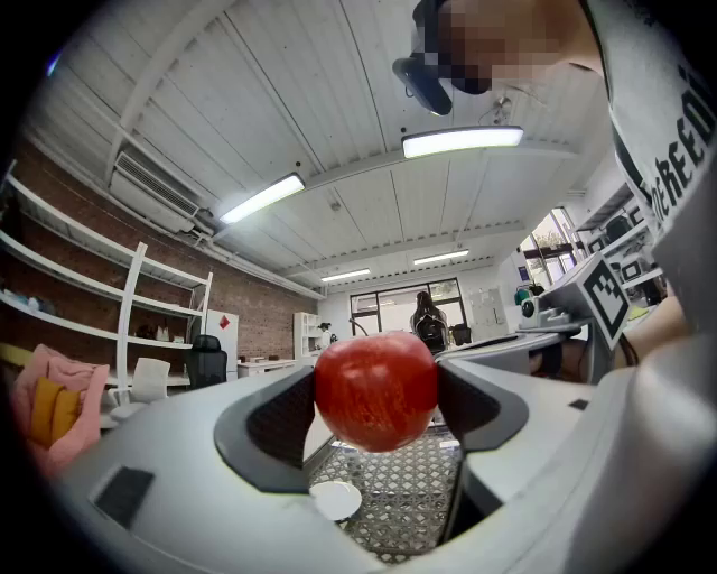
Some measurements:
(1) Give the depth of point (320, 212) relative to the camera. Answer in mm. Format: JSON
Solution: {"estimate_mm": 2180}
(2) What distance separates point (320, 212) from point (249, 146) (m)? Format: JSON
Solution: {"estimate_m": 1.19}
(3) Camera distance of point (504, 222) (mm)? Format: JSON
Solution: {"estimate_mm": 2628}
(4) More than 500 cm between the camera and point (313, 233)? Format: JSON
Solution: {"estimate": false}
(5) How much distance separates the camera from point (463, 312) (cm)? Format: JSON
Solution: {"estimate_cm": 408}
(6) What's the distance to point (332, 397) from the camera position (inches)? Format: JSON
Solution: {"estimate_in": 4}
